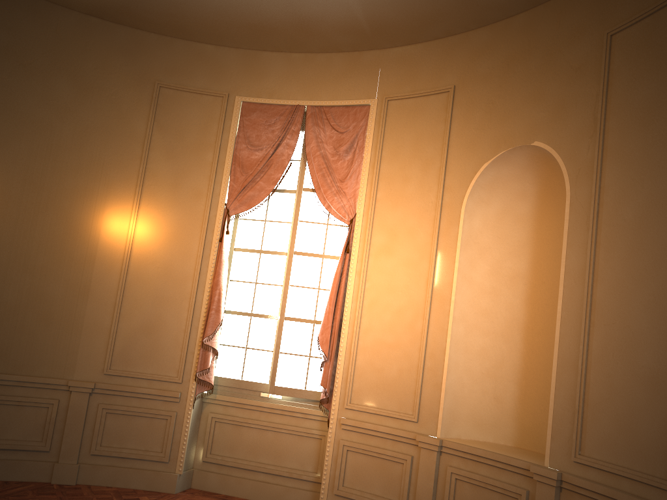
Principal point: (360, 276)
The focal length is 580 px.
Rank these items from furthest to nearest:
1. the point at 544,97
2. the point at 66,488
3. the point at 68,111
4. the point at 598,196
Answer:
the point at 68,111, the point at 66,488, the point at 544,97, the point at 598,196

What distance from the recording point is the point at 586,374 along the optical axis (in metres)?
3.56

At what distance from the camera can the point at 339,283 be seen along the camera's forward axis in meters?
5.20

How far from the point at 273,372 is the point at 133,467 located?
1.50 meters

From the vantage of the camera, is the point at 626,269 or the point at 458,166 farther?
the point at 458,166

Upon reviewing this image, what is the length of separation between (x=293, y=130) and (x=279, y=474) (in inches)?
126

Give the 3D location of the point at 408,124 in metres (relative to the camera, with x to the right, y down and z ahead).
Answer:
(0.43, -1.35, 5.11)

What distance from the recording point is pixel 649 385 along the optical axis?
315 centimetres

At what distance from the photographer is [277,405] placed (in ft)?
17.5

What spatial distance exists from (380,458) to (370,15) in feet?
12.1

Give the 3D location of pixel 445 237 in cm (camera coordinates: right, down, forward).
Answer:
(70, -31, 470)

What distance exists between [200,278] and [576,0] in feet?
12.7

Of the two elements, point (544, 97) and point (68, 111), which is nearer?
point (544, 97)

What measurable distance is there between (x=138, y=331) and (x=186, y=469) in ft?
4.45

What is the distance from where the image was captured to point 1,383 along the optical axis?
4951mm

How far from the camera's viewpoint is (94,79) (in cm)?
543

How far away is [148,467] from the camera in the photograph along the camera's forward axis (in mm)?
5207

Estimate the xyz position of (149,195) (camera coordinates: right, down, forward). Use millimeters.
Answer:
(-1995, -767, 5468)

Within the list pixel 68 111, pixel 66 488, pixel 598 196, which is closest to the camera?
pixel 598 196

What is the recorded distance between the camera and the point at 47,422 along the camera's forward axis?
16.6 feet

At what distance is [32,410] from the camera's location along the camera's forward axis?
505cm

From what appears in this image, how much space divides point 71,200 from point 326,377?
283 cm
